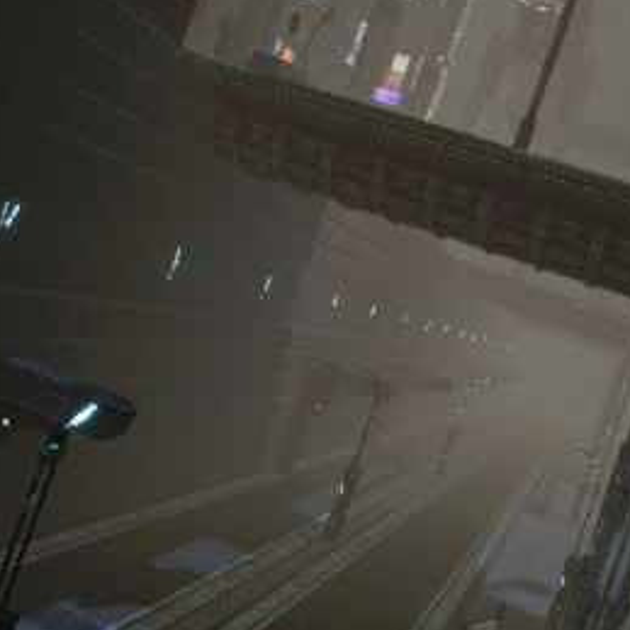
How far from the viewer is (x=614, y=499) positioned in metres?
16.2

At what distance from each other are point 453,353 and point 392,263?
2336 cm

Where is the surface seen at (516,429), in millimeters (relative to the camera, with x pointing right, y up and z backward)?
(20261, -11289, -74859)

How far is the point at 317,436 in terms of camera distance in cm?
3678

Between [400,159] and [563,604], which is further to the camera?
[563,604]

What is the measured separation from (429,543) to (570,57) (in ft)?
136

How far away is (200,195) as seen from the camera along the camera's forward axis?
20872 mm

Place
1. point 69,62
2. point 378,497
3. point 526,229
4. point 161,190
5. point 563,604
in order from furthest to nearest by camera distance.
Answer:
point 378,497 > point 563,604 > point 161,190 > point 526,229 > point 69,62

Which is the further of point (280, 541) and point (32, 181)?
point (280, 541)

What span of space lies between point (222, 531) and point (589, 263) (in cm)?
1370

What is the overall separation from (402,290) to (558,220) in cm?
2400

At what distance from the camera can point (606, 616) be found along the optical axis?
52.9 feet

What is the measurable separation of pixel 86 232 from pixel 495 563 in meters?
19.6

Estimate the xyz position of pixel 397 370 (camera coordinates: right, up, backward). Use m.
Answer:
(4.85, -3.08, -43.08)

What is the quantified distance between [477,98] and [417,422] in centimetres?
2497

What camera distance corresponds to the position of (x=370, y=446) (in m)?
43.5

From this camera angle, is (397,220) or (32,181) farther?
(397,220)

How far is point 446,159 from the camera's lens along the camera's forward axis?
17.5 metres

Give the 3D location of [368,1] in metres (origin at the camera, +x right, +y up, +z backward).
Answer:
(3.86, 20.94, -51.57)

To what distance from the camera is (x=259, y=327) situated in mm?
26666

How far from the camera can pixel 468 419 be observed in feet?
229

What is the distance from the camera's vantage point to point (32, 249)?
1669 cm

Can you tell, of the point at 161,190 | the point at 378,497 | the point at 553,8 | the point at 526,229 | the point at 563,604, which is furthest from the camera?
the point at 553,8
